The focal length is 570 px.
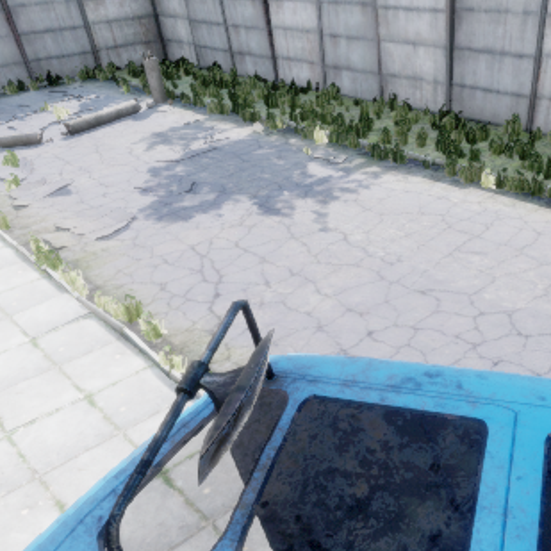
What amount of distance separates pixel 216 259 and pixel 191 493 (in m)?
5.75

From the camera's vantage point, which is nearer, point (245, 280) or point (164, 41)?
point (245, 280)

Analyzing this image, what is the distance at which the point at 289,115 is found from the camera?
19.4 metres

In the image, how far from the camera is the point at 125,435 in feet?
23.3

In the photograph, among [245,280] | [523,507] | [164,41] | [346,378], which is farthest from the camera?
[164,41]

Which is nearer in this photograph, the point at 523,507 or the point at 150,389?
the point at 523,507

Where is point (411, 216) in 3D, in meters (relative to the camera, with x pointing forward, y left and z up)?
(11.97, -2.85, 1.16)

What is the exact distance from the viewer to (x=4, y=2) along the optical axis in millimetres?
27281

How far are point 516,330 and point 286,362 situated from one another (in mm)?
6531

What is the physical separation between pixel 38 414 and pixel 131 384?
116 centimetres

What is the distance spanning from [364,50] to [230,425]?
20623mm

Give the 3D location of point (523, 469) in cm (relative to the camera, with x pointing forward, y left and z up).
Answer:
(169, -81, -63)

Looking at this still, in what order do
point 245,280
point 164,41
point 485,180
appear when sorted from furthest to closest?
point 164,41 → point 485,180 → point 245,280

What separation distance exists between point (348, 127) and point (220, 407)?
16.4m

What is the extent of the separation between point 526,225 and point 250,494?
1056 centimetres

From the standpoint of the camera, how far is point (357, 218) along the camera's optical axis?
12.2 metres

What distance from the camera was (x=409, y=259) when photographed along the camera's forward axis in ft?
33.8

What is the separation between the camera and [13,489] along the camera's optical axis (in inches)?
259

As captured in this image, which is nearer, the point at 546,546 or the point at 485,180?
the point at 546,546

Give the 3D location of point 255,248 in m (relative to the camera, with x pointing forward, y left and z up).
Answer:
(11.45, 0.30, 0.42)

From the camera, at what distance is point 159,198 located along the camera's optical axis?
14.5 m

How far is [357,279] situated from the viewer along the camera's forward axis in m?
9.88

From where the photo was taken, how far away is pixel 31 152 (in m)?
19.0
